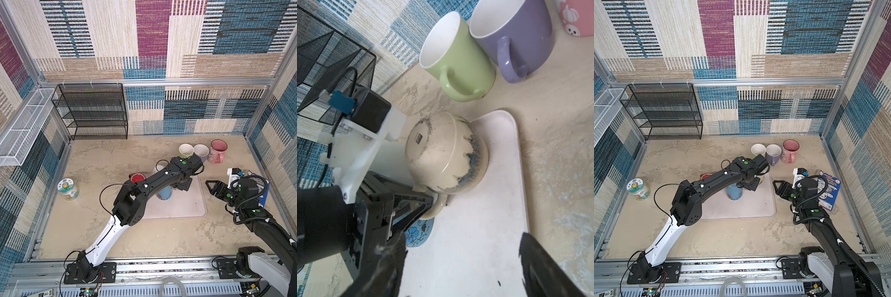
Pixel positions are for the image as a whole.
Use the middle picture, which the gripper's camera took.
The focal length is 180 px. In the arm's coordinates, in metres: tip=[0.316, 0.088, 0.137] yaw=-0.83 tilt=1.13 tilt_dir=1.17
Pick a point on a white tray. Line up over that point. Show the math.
White tray: at (473, 248)
Spot straight below the gripper: (548, 248)
Error right in the picture ≈ -0.091 m
Error up in the picture ≈ 0.001 m
Picture right, in the arm's axes = (cos(yaw), sin(yaw)) = (cos(-0.83), sin(-0.83)) = (0.675, -0.738)
Picture up, in the arm's axes = (-sin(yaw), cos(yaw)) = (0.738, 0.675)
Move = error right × picture right + error up × picture up = -0.091 × (0.675, -0.738) + 0.001 × (0.738, 0.675) = (-0.061, 0.068) m
Goal = tip + move = (0.316, 0.088) + (-0.061, 0.068) = (0.255, 0.156) m
Length of the move = √((-0.061)² + 0.068²) = 0.091 m
Lined up before the move (within 0.02 m)? 0.091 ≥ 0.02, so no
